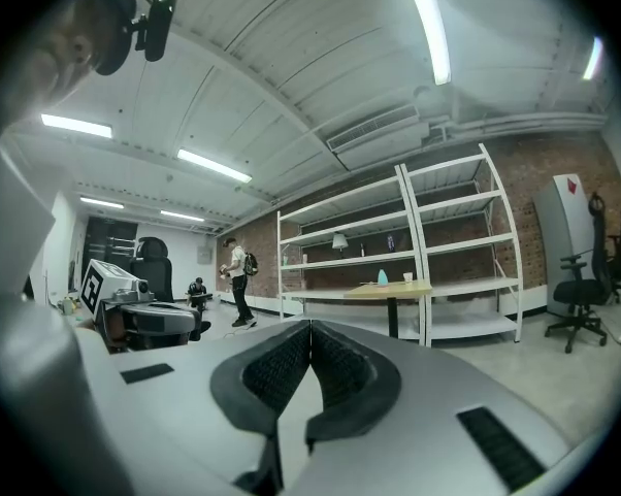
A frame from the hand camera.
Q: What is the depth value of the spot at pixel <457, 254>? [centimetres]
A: 152
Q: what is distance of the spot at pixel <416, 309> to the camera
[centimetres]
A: 177
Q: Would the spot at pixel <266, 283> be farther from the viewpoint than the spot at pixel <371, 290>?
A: Yes
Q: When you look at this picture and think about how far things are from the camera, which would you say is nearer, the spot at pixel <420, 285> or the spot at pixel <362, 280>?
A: spot at pixel <420, 285>
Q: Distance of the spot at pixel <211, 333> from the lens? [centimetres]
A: 204
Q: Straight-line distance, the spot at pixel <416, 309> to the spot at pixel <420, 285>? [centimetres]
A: 114
